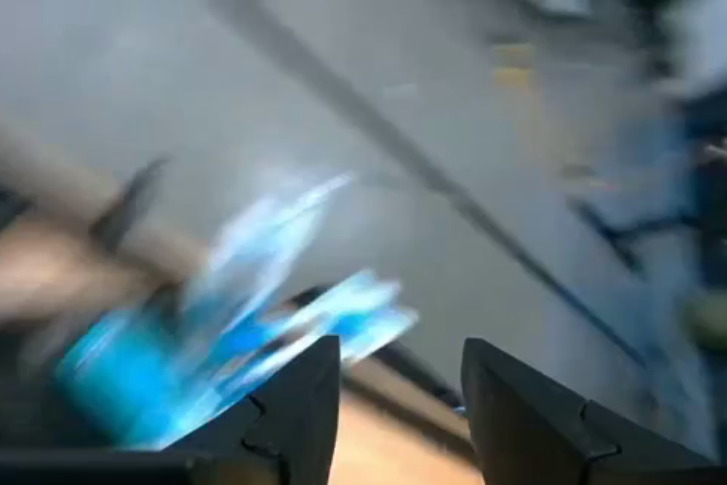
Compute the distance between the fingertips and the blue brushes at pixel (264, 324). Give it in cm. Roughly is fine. 15
